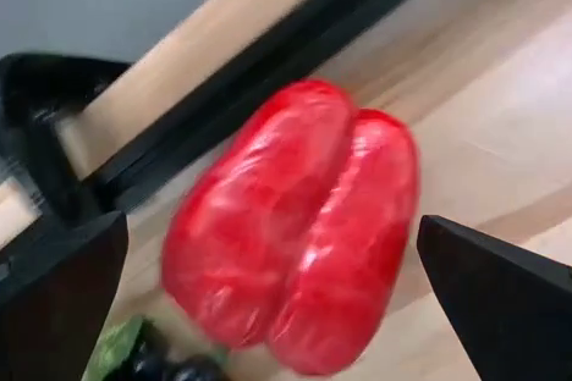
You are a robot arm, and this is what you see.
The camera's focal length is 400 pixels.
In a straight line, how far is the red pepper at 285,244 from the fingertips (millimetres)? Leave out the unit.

5

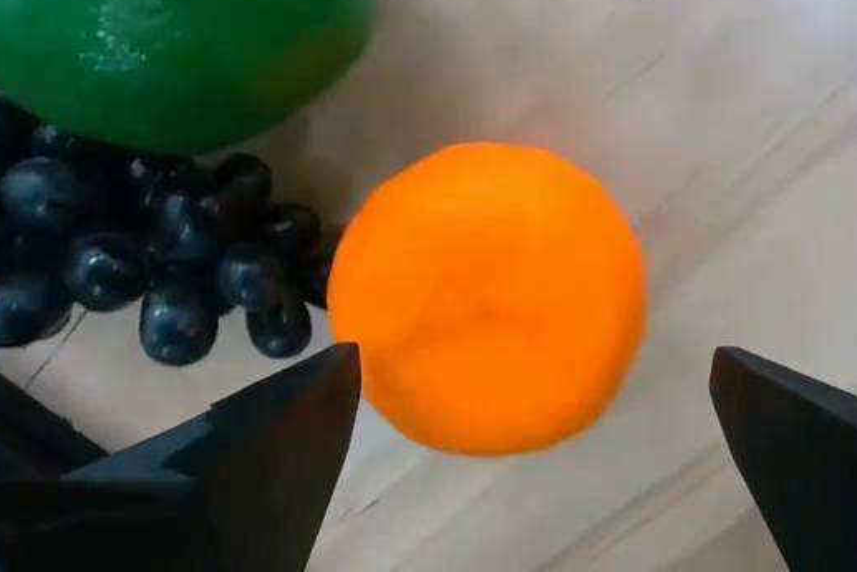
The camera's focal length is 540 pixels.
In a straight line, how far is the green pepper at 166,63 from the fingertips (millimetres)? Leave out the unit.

95

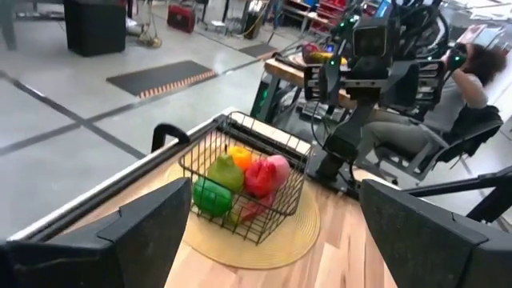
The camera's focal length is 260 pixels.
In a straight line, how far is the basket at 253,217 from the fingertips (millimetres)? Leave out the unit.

450

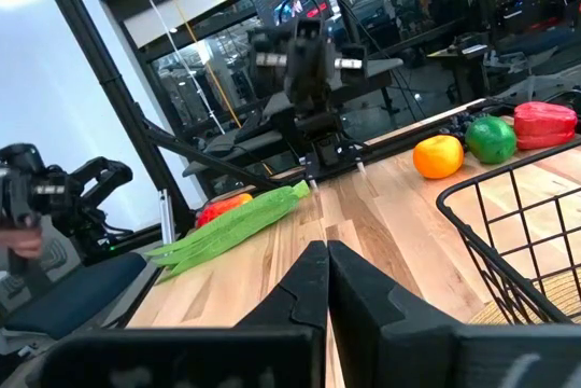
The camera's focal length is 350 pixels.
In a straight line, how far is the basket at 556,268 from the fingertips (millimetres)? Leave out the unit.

309

